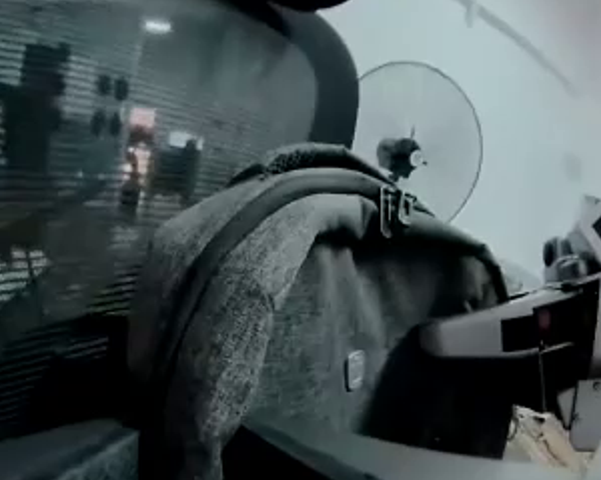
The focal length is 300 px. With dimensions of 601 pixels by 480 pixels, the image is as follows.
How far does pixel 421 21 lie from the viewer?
1.463 m

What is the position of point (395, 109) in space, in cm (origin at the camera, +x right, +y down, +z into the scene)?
(43.8, -57.0, 135.6)

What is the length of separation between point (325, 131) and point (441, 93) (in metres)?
1.316

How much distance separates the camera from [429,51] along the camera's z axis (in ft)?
4.924

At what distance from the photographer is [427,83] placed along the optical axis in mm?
1305

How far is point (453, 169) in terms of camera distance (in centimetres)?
150.0

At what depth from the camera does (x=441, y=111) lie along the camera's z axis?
1.375 m

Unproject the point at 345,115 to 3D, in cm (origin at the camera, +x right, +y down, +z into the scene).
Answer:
(5.2, -13.2, 32.8)

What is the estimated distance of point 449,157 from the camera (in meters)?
1.474

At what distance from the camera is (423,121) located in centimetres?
139.0

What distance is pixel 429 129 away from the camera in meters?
1.410

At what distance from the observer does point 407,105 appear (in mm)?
1354

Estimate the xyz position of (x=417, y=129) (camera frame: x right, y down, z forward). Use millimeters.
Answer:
(545, -495, 1403)
